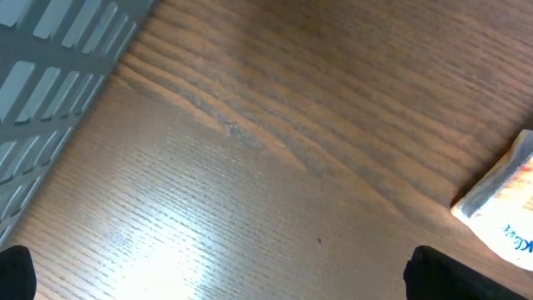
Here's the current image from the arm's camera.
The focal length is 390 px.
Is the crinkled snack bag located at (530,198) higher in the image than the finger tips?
Yes
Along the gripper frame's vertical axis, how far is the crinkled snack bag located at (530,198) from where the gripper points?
Down: 6.5 cm
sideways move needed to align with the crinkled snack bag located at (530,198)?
Right: 19.0 cm
